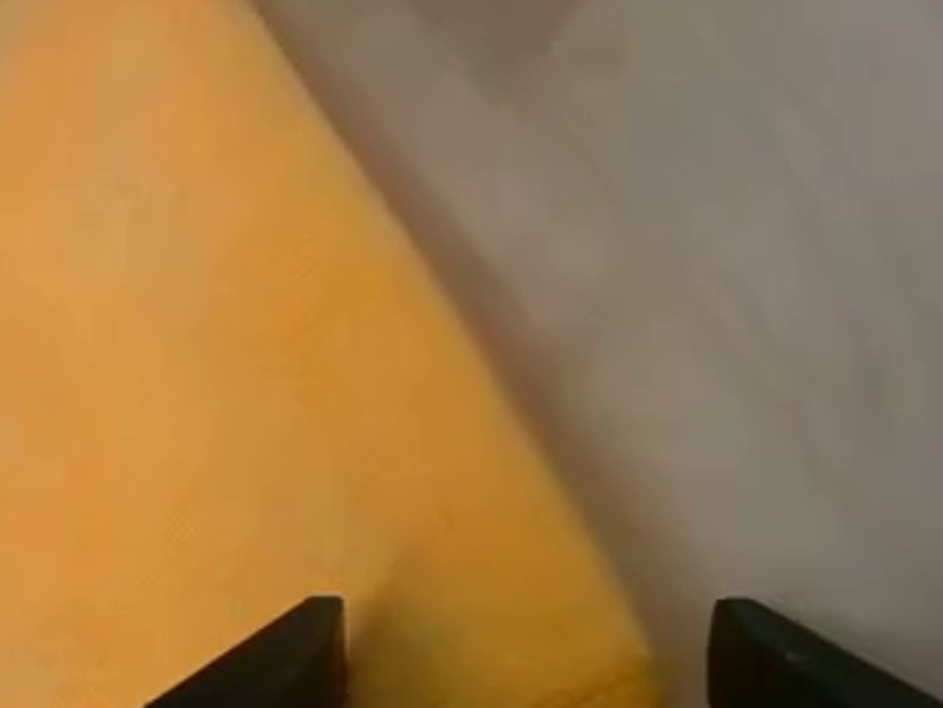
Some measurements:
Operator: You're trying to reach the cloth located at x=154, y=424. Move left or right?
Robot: Left
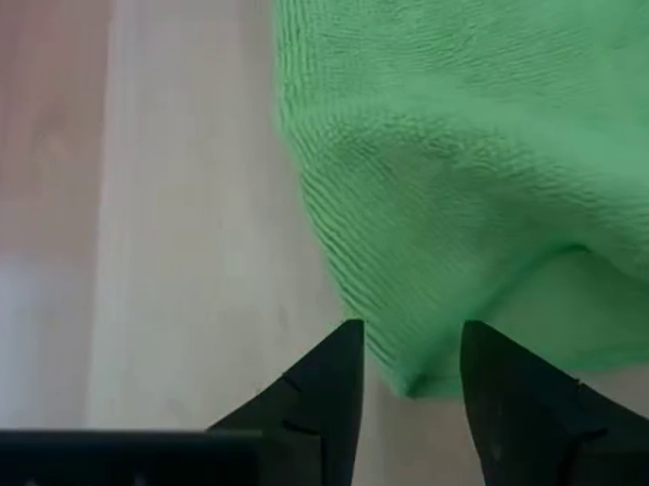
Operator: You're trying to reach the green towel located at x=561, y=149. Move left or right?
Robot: Right
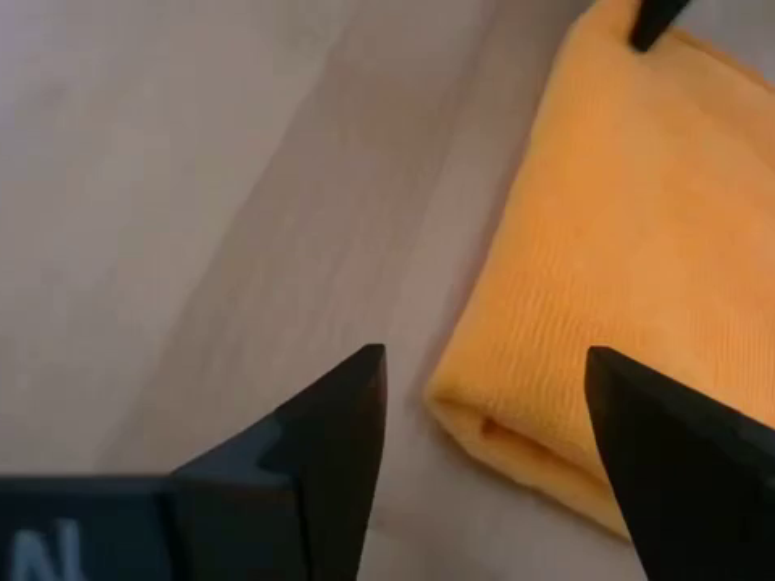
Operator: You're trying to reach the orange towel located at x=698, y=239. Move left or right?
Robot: Right
